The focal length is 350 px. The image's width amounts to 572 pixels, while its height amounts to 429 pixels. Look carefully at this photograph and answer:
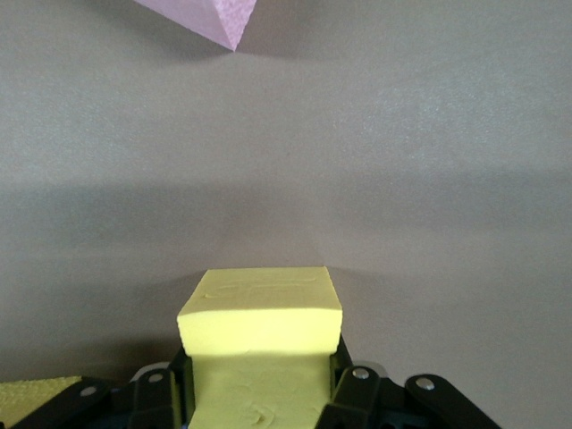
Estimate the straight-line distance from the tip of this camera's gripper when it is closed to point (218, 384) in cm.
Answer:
4.0

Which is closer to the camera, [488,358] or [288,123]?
[288,123]

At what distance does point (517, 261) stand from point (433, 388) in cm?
11.8

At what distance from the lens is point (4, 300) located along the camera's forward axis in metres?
0.182

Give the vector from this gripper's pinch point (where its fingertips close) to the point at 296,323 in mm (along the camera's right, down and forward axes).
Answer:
(14, -21, -40)

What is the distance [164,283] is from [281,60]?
5.05 inches

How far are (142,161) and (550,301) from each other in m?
0.230

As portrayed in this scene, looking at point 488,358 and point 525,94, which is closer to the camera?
point 525,94

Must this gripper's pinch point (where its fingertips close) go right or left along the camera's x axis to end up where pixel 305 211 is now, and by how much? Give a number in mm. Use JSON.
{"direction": "right", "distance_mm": 20}

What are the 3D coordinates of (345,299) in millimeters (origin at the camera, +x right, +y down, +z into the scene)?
(31, 45, 185)

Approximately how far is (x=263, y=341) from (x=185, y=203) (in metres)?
0.085

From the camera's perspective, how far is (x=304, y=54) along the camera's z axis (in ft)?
0.548

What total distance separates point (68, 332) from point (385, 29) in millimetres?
227

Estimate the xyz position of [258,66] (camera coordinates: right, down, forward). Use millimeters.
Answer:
(-14, -73, 167)

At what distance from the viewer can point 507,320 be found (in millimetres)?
190

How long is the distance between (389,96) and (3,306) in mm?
229

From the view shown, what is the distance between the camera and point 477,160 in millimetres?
176

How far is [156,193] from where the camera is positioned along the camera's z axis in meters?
0.175

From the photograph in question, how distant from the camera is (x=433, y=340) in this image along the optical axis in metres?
0.190

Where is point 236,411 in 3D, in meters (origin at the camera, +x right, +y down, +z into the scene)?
(-0.019, 0.072, 0.126)

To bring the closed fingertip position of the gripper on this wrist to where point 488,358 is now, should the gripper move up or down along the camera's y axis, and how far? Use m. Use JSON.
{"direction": "down", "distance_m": 0.021}

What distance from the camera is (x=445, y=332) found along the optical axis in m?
0.190

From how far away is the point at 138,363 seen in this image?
0.189 m

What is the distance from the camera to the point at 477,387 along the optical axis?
19.5 cm
